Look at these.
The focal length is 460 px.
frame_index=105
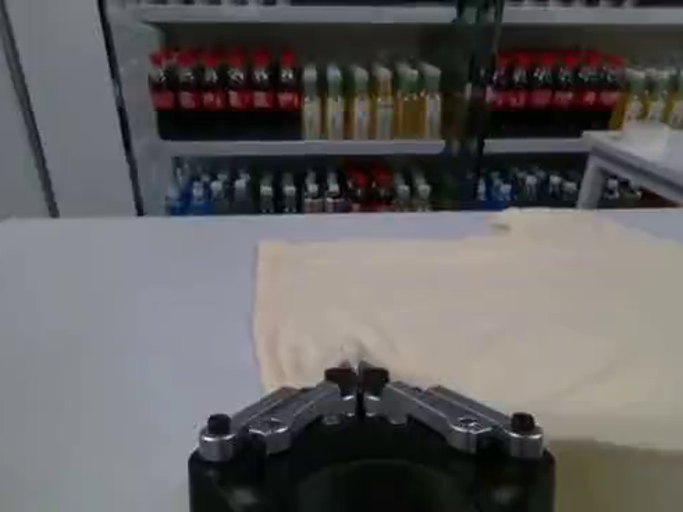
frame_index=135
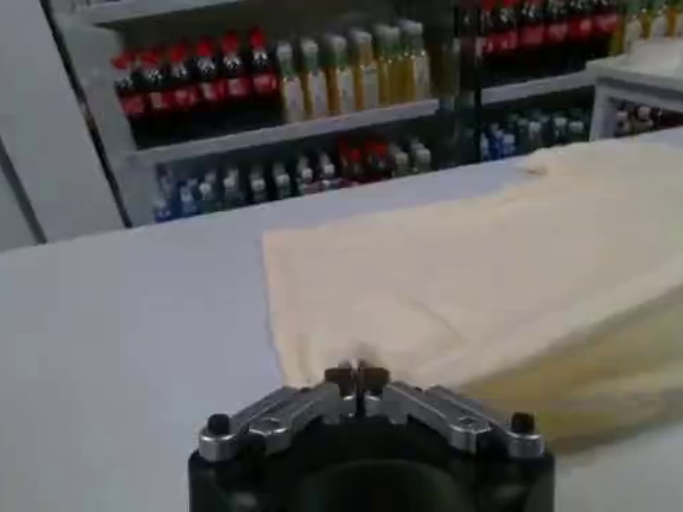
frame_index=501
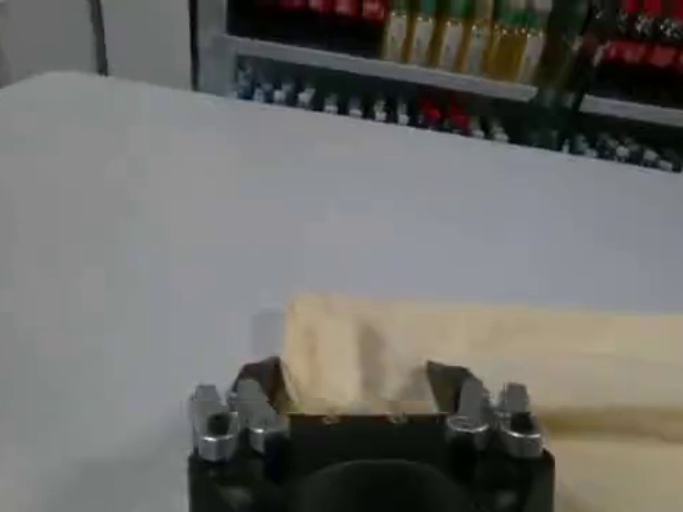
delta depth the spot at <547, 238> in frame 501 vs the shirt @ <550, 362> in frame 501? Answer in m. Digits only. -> 0.133
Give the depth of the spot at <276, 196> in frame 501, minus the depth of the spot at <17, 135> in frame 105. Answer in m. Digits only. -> -1.497
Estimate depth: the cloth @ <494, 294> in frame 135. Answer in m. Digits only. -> 0.356
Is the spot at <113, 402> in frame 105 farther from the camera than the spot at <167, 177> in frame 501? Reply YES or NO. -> NO
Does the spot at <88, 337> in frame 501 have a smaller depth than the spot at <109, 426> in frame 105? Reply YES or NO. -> YES
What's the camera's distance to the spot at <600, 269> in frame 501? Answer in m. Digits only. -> 0.370
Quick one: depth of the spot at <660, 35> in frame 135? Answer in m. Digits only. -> 1.350
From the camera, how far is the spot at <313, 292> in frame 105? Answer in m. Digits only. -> 0.482
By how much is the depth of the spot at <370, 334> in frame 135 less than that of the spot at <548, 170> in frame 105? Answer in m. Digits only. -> 1.287
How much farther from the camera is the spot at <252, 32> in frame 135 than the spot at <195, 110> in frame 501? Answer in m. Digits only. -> 0.806
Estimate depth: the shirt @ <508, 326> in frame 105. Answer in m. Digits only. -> 0.438
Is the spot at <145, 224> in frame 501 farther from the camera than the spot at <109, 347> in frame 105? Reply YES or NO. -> NO
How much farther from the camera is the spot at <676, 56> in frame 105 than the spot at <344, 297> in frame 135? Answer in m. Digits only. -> 1.318
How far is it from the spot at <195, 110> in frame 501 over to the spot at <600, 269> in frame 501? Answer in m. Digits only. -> 0.440
